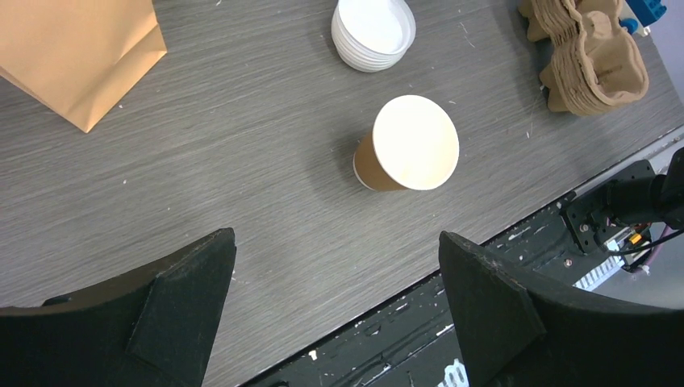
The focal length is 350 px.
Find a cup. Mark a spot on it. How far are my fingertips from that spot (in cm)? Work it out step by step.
Where the fingertips would meet: pixel (336, 237), depth ~ 14.9 cm
Cup: pixel (406, 151), depth ~ 30.8 cm
Forward = object depth - fingertip depth = 30.8 - 14.9 = 15.9 cm
Right of the fingertips ~ 6.0 cm
Down from the fingertips ~ -5.7 cm
Distance = sqrt(forward**2 + right**2 + down**2) = sqrt(15.9**2 + 6.0**2 + (-5.7)**2) = 17.9 cm
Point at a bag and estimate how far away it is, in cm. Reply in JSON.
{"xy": [81, 46], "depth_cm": 24.0}
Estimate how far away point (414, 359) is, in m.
0.376
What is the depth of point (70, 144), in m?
0.311
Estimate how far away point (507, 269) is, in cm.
9.7
